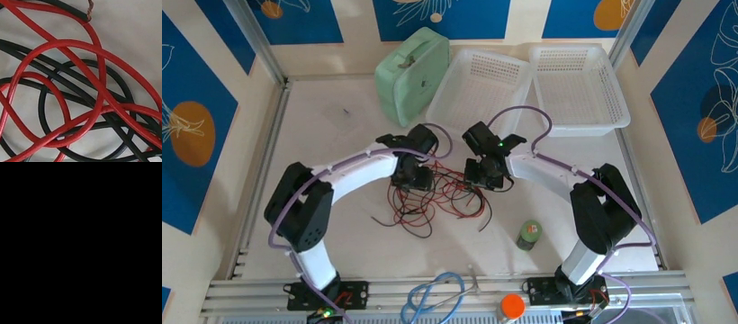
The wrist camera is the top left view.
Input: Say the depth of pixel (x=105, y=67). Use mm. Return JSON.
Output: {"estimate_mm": 137}
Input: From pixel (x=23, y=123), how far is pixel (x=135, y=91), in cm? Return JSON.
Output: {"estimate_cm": 5.9}
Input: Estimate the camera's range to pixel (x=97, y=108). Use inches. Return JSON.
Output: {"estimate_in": 5.1}
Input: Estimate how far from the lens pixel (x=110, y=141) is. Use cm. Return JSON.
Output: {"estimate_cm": 15.0}
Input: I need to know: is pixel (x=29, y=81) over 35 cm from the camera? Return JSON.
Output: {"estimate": false}
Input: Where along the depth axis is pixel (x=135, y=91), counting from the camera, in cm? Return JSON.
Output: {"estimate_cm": 13.9}
